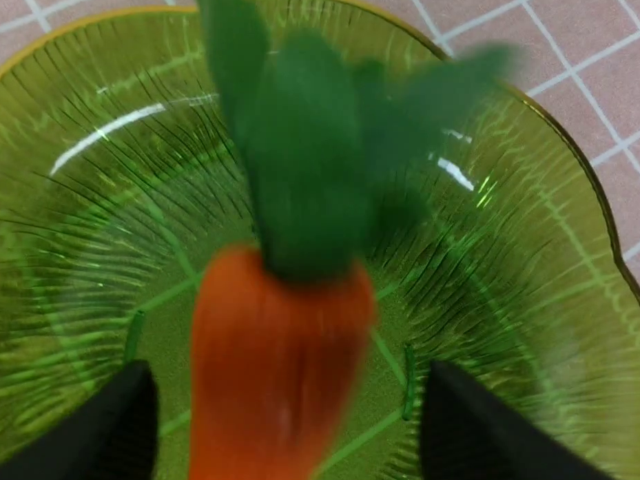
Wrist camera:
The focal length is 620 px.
Prompt: What distance is there between the surface at (x=541, y=15) and the surface at (x=462, y=388)? (in millimeters) Digits only.
Response: 257

Prompt: The surface at (x=465, y=463) is how far from the camera? (in millimeters) Digits only.
Response: 96

Prompt: distance from the surface at (x=44, y=447) to the surface at (x=539, y=27)? (in millimeters) Digits only.
Response: 295

Prompt: Distance between the surface at (x=9, y=31) and the surface at (x=465, y=463) please
(in millimeters) Digits only.
Response: 223

Prompt: What distance is the surface at (x=44, y=447) from the camera at? (in millimeters) Digits only.
Response: 81

Prompt: Estimate how far from the lens the surface at (x=539, y=27) is. (in millimeters) Digits only.
Response: 306

